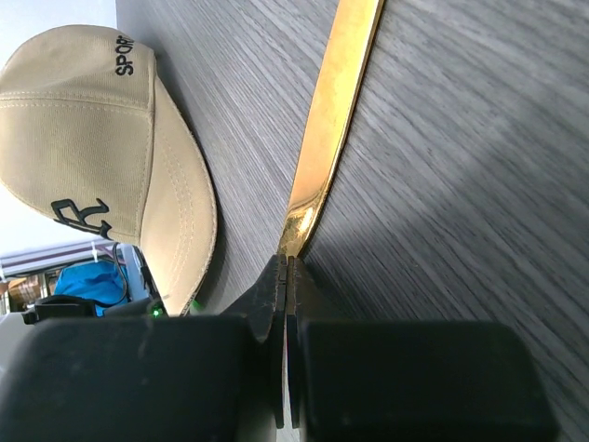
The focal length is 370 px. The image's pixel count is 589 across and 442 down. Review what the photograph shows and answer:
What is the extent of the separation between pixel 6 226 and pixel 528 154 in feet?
2.440

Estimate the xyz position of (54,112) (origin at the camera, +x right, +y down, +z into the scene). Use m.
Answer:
(-0.154, -0.070, 0.232)

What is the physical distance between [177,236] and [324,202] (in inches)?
5.40

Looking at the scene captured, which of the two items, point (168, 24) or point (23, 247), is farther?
point (23, 247)

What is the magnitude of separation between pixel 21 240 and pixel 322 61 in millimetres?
719

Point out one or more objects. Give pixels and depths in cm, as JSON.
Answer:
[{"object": "tan cap", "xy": [80, 138], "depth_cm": 23.6}]

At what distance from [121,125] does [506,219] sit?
0.775 feet

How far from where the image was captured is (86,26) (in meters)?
0.261

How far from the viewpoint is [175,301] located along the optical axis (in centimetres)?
23.9

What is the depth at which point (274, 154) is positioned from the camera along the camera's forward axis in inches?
5.99

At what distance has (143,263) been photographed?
1.486 ft

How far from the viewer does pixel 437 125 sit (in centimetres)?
8.5

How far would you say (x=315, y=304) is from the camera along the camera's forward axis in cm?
9.2

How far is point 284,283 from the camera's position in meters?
0.111

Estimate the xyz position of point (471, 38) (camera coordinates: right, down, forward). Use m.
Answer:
(0.037, -0.038, 0.074)

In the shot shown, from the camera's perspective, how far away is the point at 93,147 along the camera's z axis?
239 millimetres

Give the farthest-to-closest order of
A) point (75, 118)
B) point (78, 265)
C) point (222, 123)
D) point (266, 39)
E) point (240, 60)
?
point (78, 265), point (75, 118), point (222, 123), point (240, 60), point (266, 39)

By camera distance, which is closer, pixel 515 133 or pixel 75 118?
pixel 515 133
